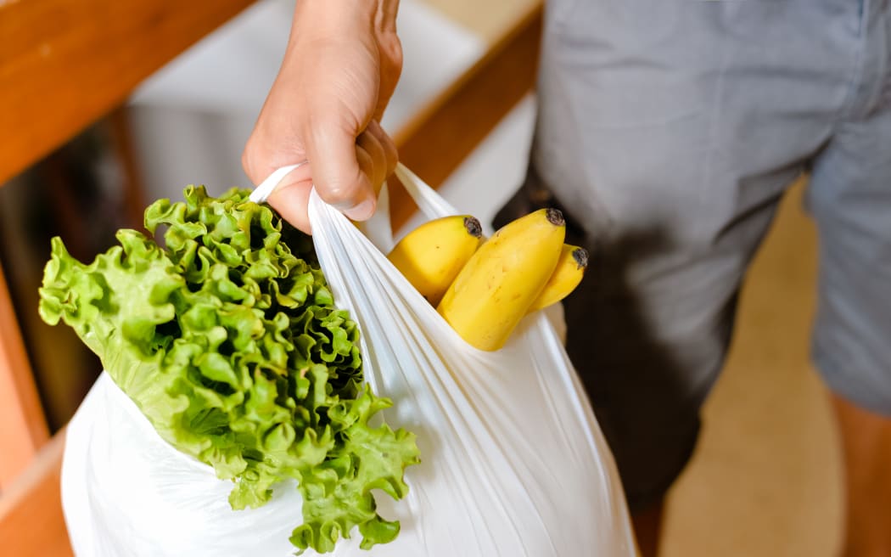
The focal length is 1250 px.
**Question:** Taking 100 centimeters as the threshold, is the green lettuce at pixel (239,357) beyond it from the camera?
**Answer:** no

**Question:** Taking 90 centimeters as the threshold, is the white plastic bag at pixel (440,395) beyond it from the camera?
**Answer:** no

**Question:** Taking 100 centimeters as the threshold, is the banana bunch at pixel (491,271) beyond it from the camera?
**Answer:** no

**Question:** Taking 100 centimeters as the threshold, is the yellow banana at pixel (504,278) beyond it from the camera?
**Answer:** no

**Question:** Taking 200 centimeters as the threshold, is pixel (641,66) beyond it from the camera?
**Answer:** no

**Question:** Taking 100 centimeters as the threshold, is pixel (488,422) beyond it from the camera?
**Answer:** no

